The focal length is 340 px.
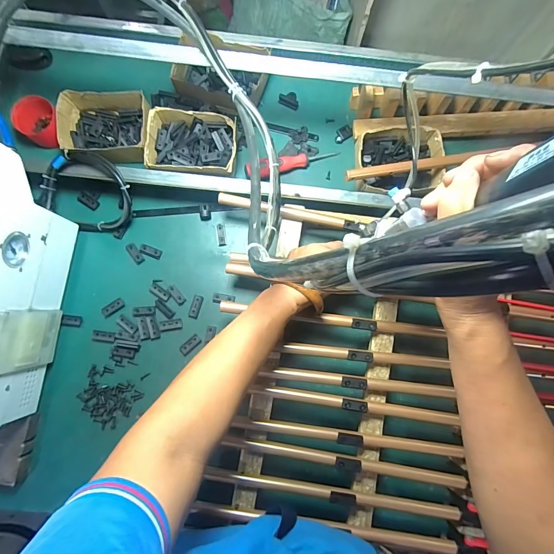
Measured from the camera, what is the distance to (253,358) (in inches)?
14.95

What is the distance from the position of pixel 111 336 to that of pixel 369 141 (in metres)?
0.531

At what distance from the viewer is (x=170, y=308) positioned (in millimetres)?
559

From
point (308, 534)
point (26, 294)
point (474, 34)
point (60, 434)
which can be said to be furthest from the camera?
point (474, 34)

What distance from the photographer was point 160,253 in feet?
1.895

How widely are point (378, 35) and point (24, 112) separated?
740 mm

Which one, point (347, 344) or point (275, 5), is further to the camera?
point (275, 5)

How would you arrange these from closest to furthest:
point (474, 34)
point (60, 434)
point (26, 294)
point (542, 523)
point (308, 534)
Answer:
point (542, 523) < point (308, 534) < point (26, 294) < point (60, 434) < point (474, 34)

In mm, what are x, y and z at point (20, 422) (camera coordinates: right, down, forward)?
(-389, 221, 522)

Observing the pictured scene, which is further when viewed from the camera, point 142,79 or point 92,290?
point 142,79

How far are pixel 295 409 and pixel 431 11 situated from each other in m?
0.859

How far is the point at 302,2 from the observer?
0.737 m

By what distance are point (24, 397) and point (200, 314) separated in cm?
27.5

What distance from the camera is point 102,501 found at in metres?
0.233

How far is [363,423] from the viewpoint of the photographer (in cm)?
49.1

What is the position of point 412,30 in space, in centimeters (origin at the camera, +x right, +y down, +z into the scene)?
(30.8, -56.0, 78.0)

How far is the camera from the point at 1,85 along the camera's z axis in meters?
0.588

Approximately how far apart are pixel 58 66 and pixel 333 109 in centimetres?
49.9

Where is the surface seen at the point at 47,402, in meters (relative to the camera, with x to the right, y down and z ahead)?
(-0.362, 0.199, 0.543)

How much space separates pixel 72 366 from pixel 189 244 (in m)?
0.270

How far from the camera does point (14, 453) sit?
1.685 feet

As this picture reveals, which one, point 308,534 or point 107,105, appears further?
point 107,105

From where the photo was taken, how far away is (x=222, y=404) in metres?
0.338
